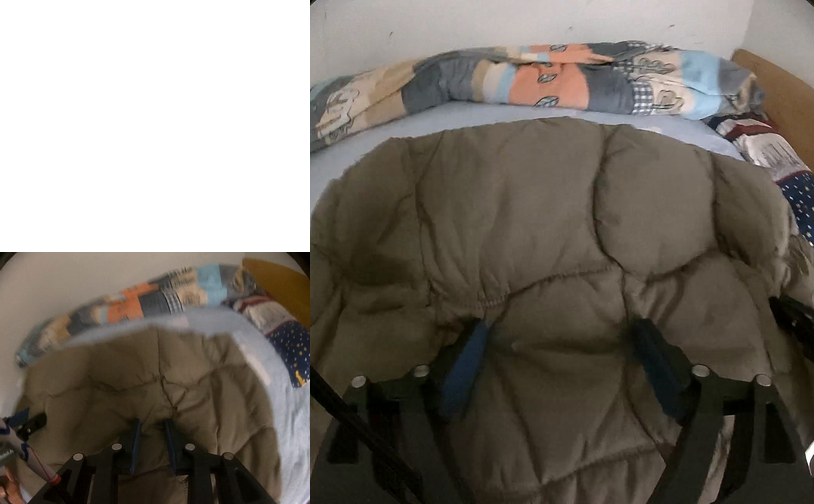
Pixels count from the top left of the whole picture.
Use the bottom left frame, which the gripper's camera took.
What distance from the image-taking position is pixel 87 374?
6.17 inches

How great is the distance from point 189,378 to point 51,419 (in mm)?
187

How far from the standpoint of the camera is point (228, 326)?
0.422 meters

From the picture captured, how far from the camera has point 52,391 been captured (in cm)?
14.4

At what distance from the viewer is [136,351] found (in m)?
0.163

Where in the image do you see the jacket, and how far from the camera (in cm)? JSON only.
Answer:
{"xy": [133, 370], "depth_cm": 14.8}

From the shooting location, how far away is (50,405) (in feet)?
0.444

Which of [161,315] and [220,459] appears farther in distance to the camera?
[161,315]

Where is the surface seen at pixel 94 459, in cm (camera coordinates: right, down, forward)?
(-3.7, 4.9, 5.9)

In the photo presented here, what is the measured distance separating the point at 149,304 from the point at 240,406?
1.775 ft

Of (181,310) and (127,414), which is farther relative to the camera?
(181,310)

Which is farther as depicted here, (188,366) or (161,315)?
(161,315)

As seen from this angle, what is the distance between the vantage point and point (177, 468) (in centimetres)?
5.9

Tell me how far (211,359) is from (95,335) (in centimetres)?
54.8

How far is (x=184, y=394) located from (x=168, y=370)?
0.032 meters

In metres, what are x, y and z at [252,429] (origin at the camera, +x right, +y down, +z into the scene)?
(0.104, 0.051, 0.097)

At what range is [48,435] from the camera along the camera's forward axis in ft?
0.352

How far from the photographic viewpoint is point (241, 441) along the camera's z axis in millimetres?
94
